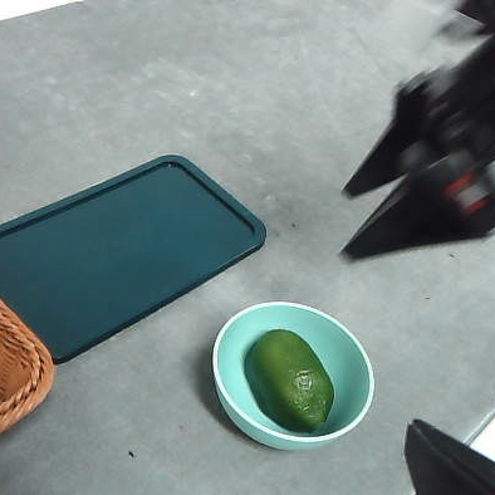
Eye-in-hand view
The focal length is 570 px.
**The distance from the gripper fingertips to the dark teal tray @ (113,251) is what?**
43.0cm

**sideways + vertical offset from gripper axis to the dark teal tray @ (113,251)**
8.1cm left, 7.3cm down

